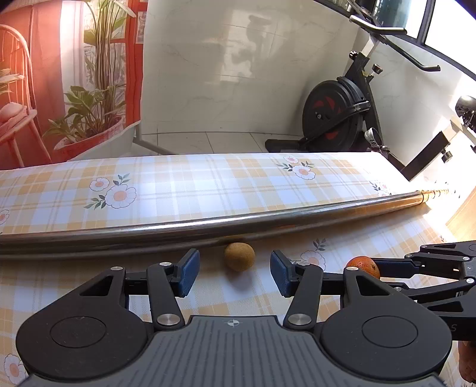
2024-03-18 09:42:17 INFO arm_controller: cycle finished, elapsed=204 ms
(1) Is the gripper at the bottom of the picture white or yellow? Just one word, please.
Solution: Black.
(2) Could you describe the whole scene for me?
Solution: A pale surface with a patchwork of squares and flower motifs fills most of the view, with a long metal pole lying across it and a small brownish-orange ball-like object near the middle. Black gripper parts reach in from the bottom and the right edge, where another orange round thing can be seen. Behind the surface are wooden-framed glass panes, a leafy plant on the left and an exercise bike on the right.
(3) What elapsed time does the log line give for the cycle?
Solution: The log line gives an elapsed time of 204 ms.
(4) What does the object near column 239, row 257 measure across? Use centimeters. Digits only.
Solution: 2.7
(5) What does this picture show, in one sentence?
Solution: A camera view over black gripper parts shows a patchwork-patterned surface with a long metal pole and a small round brownish object on it, in front of glass panes and an exercise bike.
